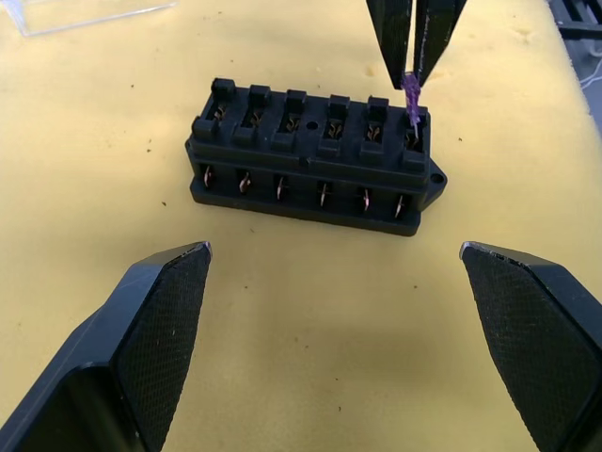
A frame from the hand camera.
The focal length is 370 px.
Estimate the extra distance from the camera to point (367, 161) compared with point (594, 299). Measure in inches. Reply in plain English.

The distance from the camera to point (367, 161) exceeds that to point (594, 299) by 3 in.

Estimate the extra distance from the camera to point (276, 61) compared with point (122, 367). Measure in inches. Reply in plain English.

The distance from the camera to point (276, 61) exceeds that to point (122, 367) by 6 in.

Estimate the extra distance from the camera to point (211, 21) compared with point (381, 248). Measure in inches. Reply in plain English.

The distance from the camera to point (211, 21) exceeds that to point (381, 248) by 3 in.

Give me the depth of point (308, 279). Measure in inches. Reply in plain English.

From the lens, point (308, 279) is about 5 in away.

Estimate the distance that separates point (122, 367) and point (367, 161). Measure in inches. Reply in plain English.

Point (367, 161) lies at a distance from point (122, 367) of about 4 in.

